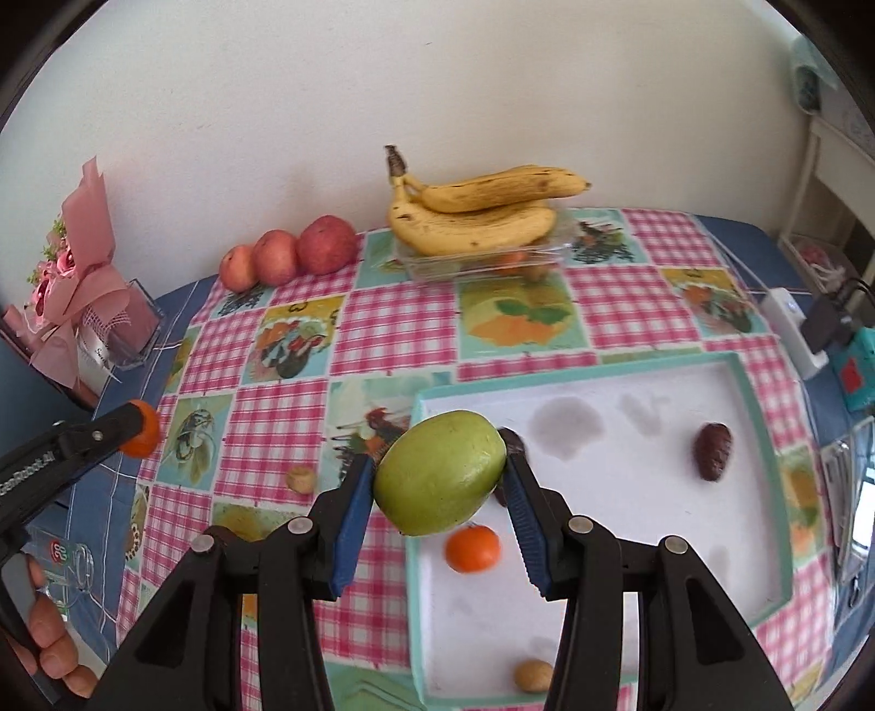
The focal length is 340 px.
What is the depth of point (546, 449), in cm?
23.7
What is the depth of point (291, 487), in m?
0.243
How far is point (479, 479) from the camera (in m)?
0.106
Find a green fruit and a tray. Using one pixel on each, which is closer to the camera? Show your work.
Green fruit: at (444, 465), depth ≈ 10.5 cm
Tray: at (633, 477), depth ≈ 21.0 cm
Compare the depths: 10.5 < 21.0
Closer to the camera: green fruit
